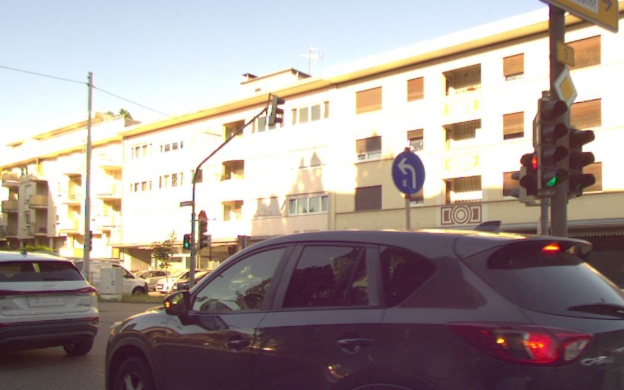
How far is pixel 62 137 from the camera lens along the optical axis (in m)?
61.5

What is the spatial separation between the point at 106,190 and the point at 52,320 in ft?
147

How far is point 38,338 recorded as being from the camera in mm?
8127

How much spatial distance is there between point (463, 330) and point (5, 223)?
229 ft

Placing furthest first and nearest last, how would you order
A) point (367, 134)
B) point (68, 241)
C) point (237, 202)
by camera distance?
point (68, 241)
point (237, 202)
point (367, 134)

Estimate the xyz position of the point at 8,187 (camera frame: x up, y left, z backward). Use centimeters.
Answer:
(67, 3139, -6384)

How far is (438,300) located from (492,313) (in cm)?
29

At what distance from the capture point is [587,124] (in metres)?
26.5

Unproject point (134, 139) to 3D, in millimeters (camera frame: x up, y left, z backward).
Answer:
(4265, 14259, -49577)

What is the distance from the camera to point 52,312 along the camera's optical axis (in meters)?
8.39

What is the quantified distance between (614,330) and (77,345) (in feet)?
25.6

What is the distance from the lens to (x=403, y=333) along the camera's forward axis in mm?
4833

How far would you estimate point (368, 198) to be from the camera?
34.0 metres

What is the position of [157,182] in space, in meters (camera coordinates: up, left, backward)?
(0.88, 12.05, -47.93)

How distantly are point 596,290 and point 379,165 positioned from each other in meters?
31.3

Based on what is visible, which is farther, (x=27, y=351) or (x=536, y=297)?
(x=27, y=351)

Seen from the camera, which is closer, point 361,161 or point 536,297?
point 536,297

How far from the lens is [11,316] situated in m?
8.02

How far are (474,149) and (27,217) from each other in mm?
48347

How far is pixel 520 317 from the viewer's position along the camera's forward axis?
2519 millimetres

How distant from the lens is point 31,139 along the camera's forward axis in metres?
64.9

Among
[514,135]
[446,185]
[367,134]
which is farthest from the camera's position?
[367,134]

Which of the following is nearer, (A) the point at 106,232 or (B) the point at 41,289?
(B) the point at 41,289
